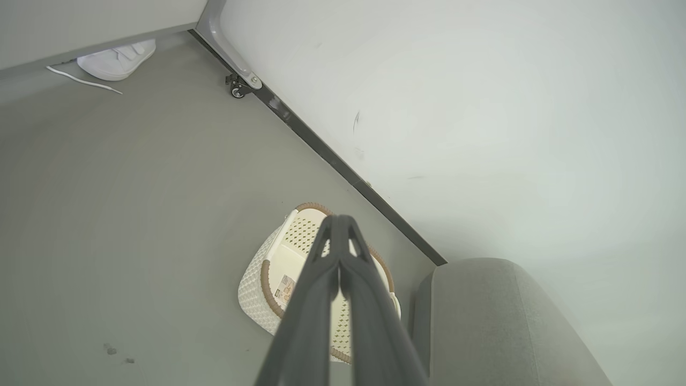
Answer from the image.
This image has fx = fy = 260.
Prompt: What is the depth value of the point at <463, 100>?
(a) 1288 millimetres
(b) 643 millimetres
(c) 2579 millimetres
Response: (b) 643 millimetres

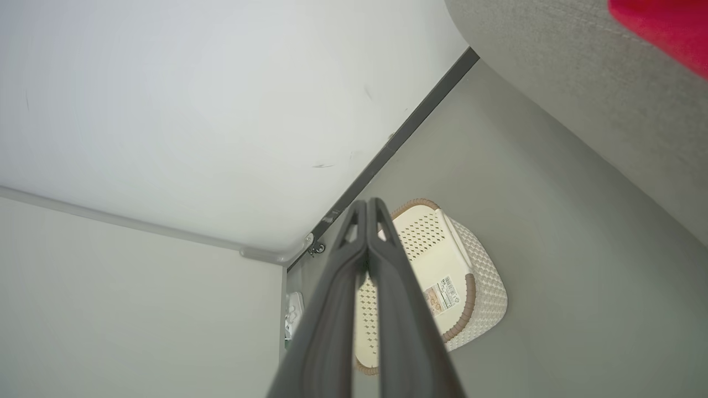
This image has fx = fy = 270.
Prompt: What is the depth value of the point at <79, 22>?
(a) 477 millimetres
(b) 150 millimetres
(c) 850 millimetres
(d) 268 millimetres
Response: (a) 477 millimetres

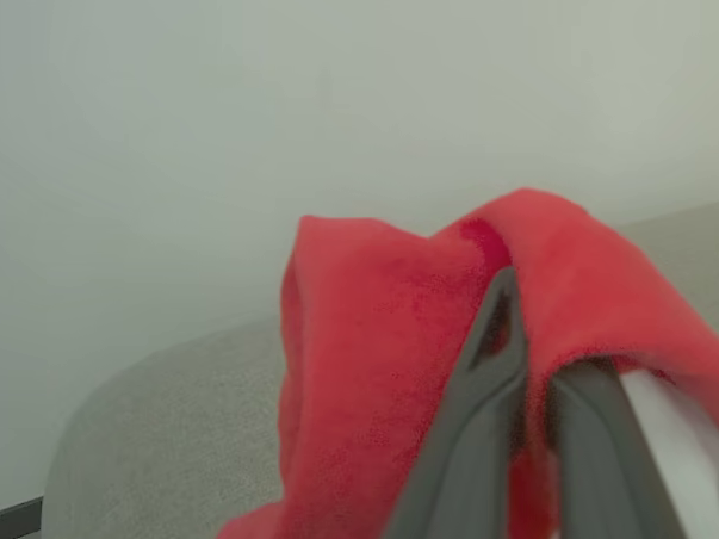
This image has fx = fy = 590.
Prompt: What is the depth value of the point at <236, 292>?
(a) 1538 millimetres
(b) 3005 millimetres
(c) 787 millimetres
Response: (c) 787 millimetres

